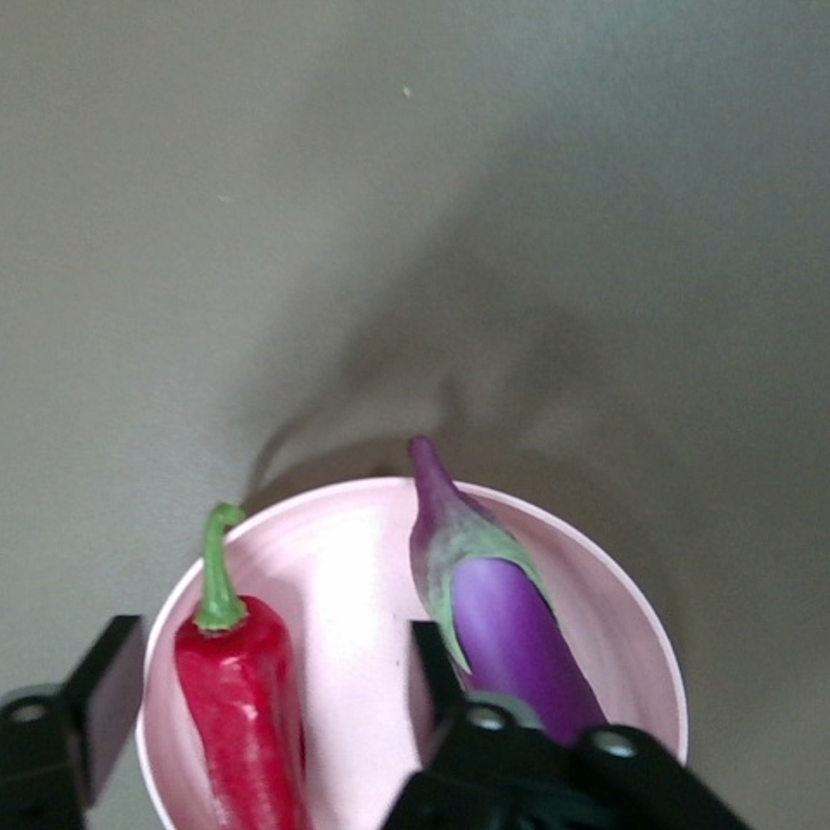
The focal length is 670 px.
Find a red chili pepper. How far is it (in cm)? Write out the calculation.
Pixel: (242, 702)
Edges: (178, 678), (291, 662)
Apparent size = √((291 − 178)² + (678 − 662)²) = 114 px
Actual size ≈ 4.0 cm
Distance from the camera = focal length × actual size ÷ apparent size = 670 × 4.0 ÷ 114 = 23.5 cm
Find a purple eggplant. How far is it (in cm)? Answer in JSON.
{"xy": [505, 628], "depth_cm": 20.3}
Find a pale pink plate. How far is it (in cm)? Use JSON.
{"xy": [350, 561], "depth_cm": 25.4}
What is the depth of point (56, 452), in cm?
26.2
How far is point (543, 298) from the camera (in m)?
0.235
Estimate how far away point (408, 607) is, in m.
0.256
